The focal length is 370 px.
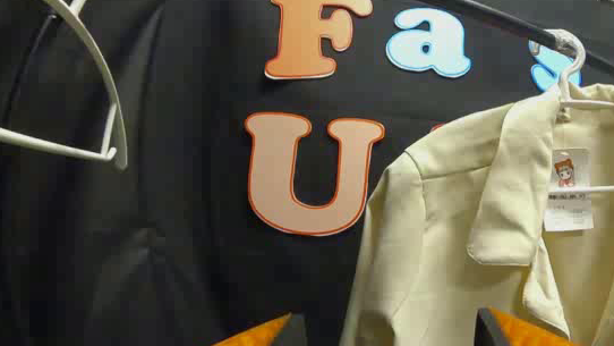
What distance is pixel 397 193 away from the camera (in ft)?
1.12

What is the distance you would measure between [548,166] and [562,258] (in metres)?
0.11

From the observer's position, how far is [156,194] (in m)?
0.83

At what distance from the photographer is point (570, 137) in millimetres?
287

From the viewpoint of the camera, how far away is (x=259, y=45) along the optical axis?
2.911 ft

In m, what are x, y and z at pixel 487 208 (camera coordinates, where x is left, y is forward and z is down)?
(-0.154, 0.284, 0.037)

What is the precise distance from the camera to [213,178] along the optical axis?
859mm

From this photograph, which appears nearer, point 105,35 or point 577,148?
point 577,148

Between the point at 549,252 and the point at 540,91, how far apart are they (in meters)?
0.69

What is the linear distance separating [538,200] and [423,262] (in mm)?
128

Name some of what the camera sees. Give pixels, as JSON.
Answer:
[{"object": "empty white hanger", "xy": [7, 56]}, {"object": "cream jacket", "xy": [551, 283]}]

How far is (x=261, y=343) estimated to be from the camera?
12.7 cm

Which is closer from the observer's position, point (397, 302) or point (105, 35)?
point (397, 302)

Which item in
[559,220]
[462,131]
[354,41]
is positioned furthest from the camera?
[354,41]

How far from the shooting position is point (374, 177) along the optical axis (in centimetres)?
82.3

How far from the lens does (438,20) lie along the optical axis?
0.84 metres

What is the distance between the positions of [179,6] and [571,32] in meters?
1.16

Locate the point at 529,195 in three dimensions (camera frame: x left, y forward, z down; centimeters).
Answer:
(-19.0, 27.0, 2.5)
